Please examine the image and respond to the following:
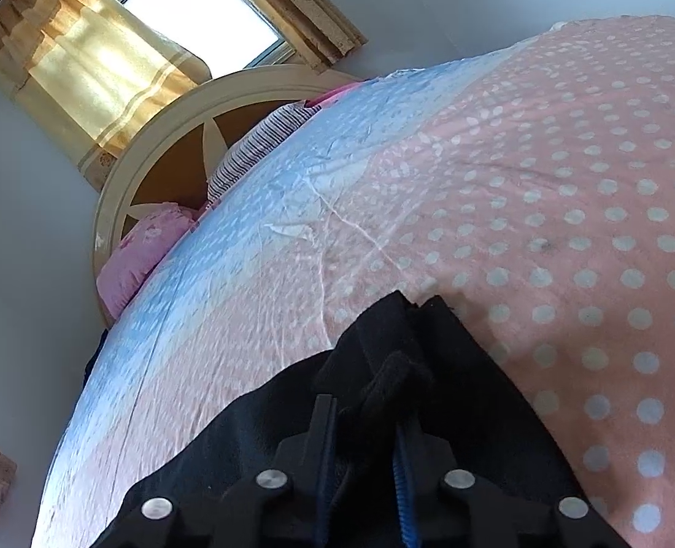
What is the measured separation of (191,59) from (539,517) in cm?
207.9

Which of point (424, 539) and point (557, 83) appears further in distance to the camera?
point (557, 83)

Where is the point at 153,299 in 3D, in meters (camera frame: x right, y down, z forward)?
(-0.543, 0.064, 1.019)

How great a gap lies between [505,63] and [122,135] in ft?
6.157

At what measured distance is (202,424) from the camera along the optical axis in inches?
10.52

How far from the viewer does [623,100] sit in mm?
180

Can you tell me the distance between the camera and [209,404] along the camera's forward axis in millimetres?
284

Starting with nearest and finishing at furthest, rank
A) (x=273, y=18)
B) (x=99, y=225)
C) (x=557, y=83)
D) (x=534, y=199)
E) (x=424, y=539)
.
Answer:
1. (x=424, y=539)
2. (x=534, y=199)
3. (x=557, y=83)
4. (x=273, y=18)
5. (x=99, y=225)

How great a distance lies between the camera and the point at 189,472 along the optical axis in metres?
0.222

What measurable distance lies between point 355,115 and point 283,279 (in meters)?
0.591

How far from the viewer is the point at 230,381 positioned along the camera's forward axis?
287 mm

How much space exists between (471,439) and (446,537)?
68 millimetres

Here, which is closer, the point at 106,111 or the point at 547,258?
the point at 547,258

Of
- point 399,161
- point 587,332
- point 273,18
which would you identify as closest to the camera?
point 587,332

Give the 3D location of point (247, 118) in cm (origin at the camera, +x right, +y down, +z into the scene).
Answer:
(-44.4, -76.9, 170.8)

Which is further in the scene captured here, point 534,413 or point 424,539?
point 534,413

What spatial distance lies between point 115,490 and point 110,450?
0.489 ft

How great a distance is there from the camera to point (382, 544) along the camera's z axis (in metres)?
0.110

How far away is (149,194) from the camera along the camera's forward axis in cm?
174.1

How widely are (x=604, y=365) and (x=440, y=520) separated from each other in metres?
0.089

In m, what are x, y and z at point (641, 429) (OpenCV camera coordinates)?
(0.098, 0.048, 0.084)

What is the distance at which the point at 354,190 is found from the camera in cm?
40.7

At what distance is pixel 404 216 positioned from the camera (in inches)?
10.49
